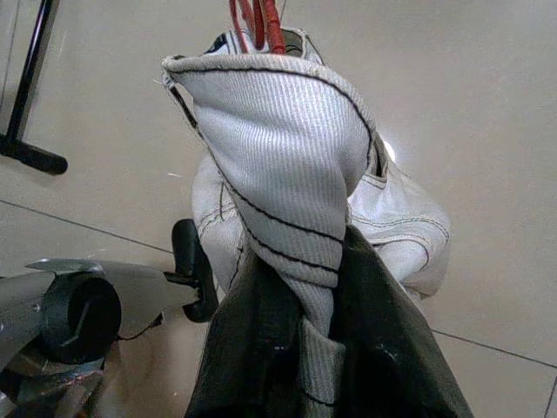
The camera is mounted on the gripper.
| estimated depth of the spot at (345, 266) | 66 mm |
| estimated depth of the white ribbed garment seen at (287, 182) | 59 mm |
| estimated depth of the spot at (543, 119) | 553 mm |
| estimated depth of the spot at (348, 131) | 61 mm |
